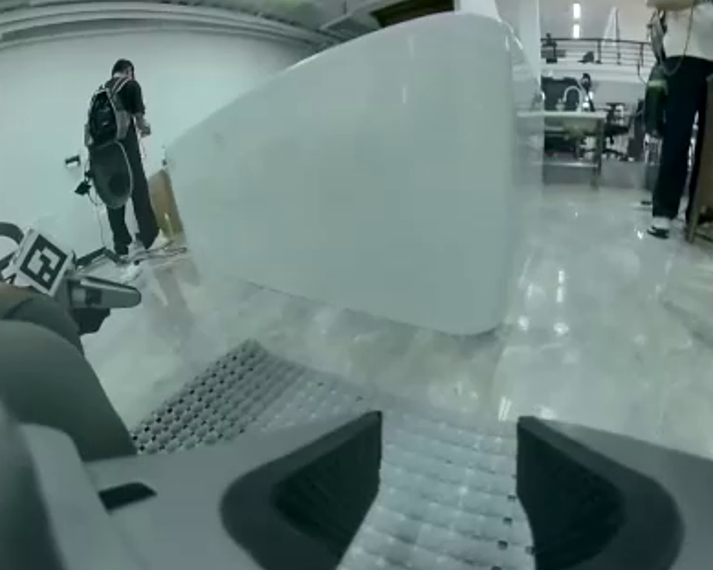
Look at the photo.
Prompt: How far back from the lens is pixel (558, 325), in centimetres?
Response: 48.2 cm

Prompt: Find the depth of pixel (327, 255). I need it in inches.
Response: 27.2 in

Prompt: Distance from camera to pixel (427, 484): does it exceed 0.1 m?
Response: yes

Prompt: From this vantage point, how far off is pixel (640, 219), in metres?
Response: 1.034 m

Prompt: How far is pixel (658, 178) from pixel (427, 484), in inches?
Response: 63.7 in

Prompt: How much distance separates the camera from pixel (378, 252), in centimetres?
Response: 57.7 cm

